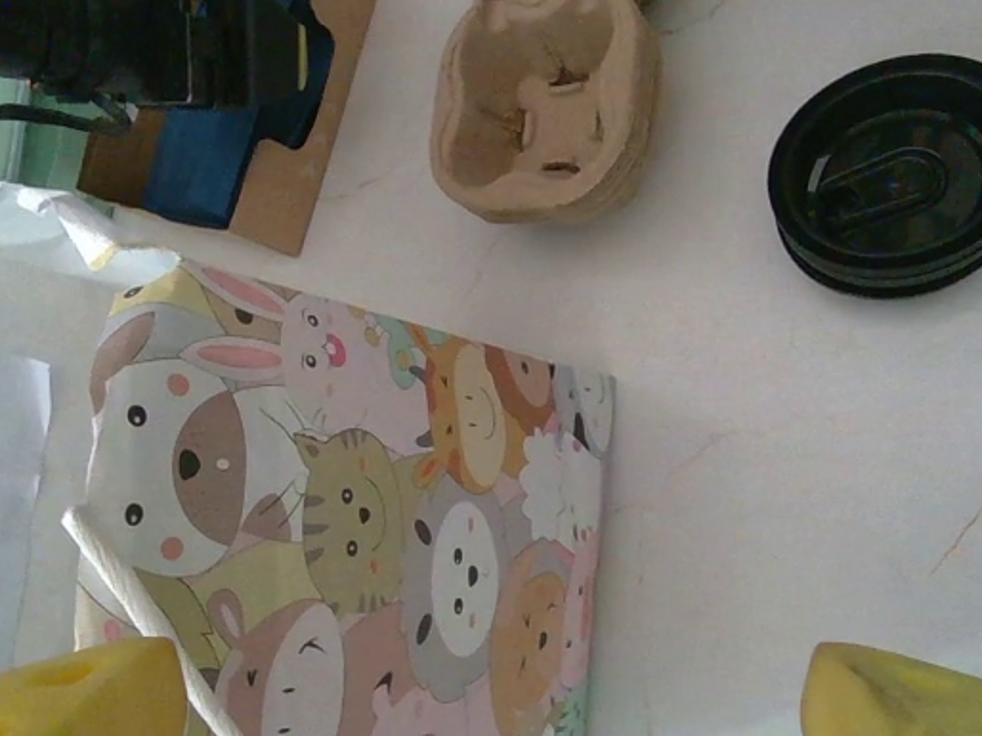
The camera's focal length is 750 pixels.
Question: gripper too close to the brown pulp cup carrier @ (549, 86). which way should it move sideways, left or right?
(A) right
(B) left
Answer: (B) left

Question: left or right: which way must the black lid @ (900, 176) shift to be centred horizontally in the frame?
(A) right
(B) left
Answer: (B) left

Question: Tell me the move, in the camera's own directions (left/right, up/down, forward/back), that brings the black lid @ (900, 176) to where the cartoon-printed bag @ (344, 497) is.
(A) right by 20.2 centimetres, up by 11.6 centimetres, back by 8.3 centimetres
(B) left by 20.2 centimetres, up by 11.6 centimetres, back by 8.3 centimetres
(C) left by 20.2 centimetres, down by 11.6 centimetres, back by 8.3 centimetres
(D) right by 20.2 centimetres, down by 11.6 centimetres, back by 8.3 centimetres
Answer: (C) left by 20.2 centimetres, down by 11.6 centimetres, back by 8.3 centimetres

Question: To get to the cartoon-printed bag @ (344, 497), which way along the depth axis does the brown pulp cup carrier @ (549, 86) move, closer to the camera or farther from it?
(A) closer
(B) farther
Answer: (A) closer

Question: With respect to the image's vertical axis, is the cartoon-printed bag @ (344, 497) displaced down or up from the brown pulp cup carrier @ (549, 86)?
(A) down
(B) up
Answer: (A) down

